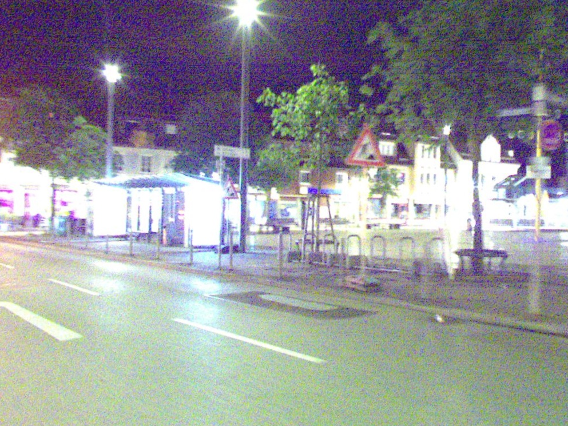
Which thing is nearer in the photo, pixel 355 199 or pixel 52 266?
pixel 52 266

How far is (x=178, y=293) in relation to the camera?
1056 centimetres

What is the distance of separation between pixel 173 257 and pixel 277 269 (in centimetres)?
483

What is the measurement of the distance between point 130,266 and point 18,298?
594 centimetres

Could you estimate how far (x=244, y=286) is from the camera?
37.5 ft

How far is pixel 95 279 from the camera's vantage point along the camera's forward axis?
12.7 meters

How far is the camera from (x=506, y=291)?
9.50 meters

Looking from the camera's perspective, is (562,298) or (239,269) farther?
(239,269)

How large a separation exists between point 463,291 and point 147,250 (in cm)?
1341

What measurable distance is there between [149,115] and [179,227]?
2729cm

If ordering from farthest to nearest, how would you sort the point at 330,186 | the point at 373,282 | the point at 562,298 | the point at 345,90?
the point at 330,186 > the point at 345,90 > the point at 373,282 > the point at 562,298

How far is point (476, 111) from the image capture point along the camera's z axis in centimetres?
1153

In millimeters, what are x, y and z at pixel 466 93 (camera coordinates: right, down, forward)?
(3658, -2327, 11041)

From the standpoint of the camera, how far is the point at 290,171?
35187 mm

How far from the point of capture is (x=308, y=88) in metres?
15.5

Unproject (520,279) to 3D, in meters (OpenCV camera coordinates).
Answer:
(4.80, 1.31, 11.11)

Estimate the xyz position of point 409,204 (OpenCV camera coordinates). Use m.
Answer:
(15.49, -0.94, 68.78)

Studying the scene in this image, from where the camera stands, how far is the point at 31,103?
33.7 meters

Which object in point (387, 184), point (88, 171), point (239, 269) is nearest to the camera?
point (239, 269)

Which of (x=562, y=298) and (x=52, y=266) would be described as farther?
(x=52, y=266)

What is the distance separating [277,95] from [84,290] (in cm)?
756

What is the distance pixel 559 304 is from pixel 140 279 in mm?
8535

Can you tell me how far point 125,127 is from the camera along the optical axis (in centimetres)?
4734
